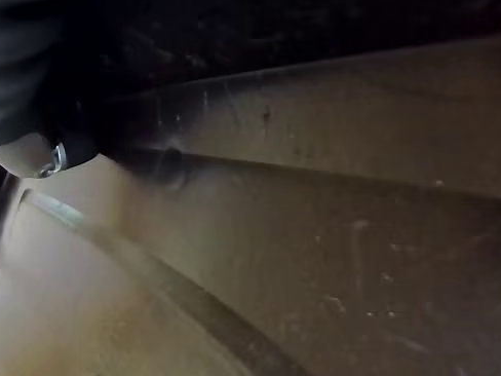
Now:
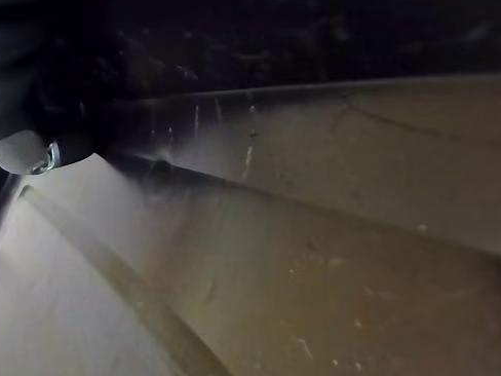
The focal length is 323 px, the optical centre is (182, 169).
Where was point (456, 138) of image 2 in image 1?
moved
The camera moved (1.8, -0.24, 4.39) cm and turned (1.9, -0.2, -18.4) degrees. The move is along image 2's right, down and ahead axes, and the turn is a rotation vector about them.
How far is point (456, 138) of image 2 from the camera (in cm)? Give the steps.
Match in image 1: it moved, so can't triangulate
Depth by eye ≈ 4.2 cm
